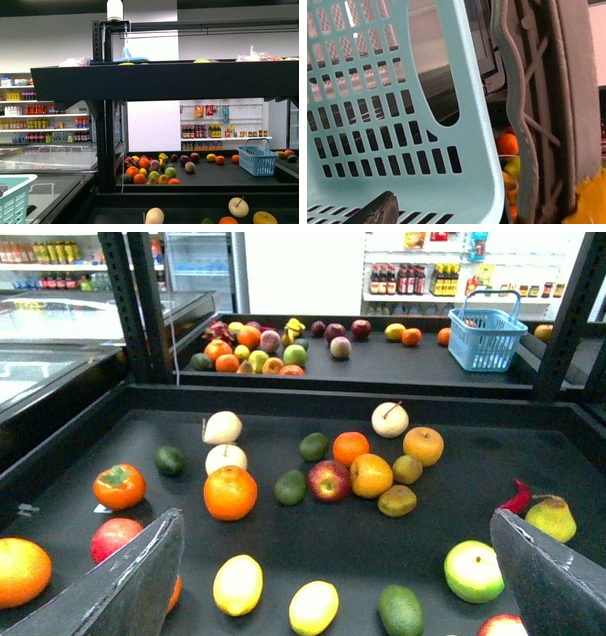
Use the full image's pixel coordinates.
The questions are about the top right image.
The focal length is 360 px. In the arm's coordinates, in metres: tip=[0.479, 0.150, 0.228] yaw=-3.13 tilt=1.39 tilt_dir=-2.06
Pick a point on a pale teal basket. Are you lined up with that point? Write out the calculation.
Pale teal basket: pixel (326, 73)
Where the gripper would land if lowered vertically: (540, 206)
Offset right in the image ≈ 0.092 m, after correcting for the viewing angle (in raw pixels, the point is left of the landing spot)
Offset up in the image ≈ 0.170 m
Image right, in the arm's axes = (cos(yaw), sin(yaw)) = (cos(-3.13), sin(-3.13)) = (-1.000, -0.012)
Image up, in the arm's axes = (-sin(yaw), cos(yaw)) = (0.012, -1.000)
Move = offset right × image right + offset up × image up = 0.092 × (-1.000, -0.012) + 0.170 × (0.012, -1.000) = (-0.090, -0.171) m
New position = tip + move = (0.479, 0.150) + (-0.090, -0.171) = (0.389, -0.021) m
Distance to move = √((-0.090)² + (-0.171)²) = 0.193 m
Lined up (within 0.02 m)? 0.193 ≥ 0.02, so no
